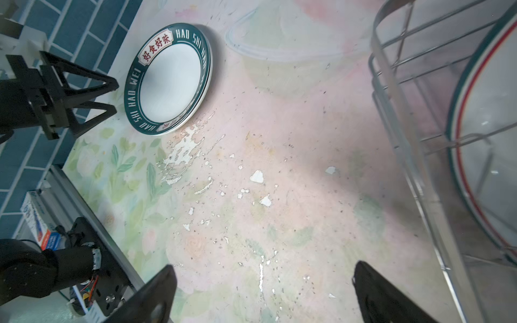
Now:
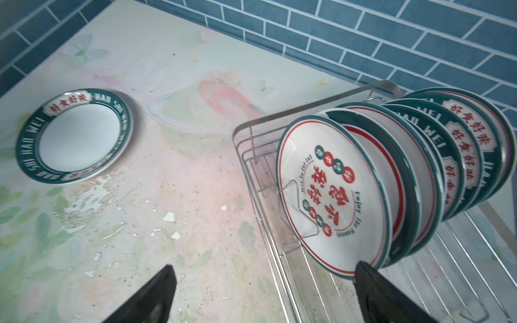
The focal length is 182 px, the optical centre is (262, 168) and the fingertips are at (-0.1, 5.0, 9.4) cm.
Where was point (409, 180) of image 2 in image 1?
out of view
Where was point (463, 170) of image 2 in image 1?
out of view
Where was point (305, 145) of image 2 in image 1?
out of view
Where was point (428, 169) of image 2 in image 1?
out of view
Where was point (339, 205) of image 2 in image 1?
out of view
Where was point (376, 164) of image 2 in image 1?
out of view
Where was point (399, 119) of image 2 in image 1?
out of view
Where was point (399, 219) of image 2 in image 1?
out of view
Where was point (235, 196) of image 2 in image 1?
[349, 154]
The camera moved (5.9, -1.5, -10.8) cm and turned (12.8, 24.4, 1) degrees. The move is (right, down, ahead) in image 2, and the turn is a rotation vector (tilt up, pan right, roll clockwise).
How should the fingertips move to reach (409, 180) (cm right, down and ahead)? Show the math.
In image 1: out of view, so can't triangulate
Estimated depth ≈ 17.0 cm
Right of the camera = (x − centre x) × depth ÷ focal length = (409 − 262) × 17.0 ÷ 182 = 13.7 cm
Down from the camera = (y − centre y) × depth ÷ focal length = (180 − 168) × 17.0 ÷ 182 = 1.1 cm
From the fingertips = (right, down, depth) − fingertips = (13.7, 1.1, 17.0) − (-0.1, 5.0, 9.4) = (13.8, -3.9, 7.6) cm
Between the fingers? no
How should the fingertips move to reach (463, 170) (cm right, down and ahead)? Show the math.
In image 1: out of view, so can't triangulate
Estimated depth ≈ 20.9 cm
Right of the camera = (x − centre x) × depth ÷ focal length = (463 − 262) × 20.9 ÷ 182 = 23.1 cm
Down from the camera = (y − centre y) × depth ÷ focal length = (170 − 168) × 20.9 ÷ 182 = 0.2 cm
From the fingertips = (right, down, depth) − fingertips = (23.1, 0.2, 20.9) − (-0.1, 5.0, 9.4) = (23.2, -4.8, 11.5) cm
Between the fingers? no
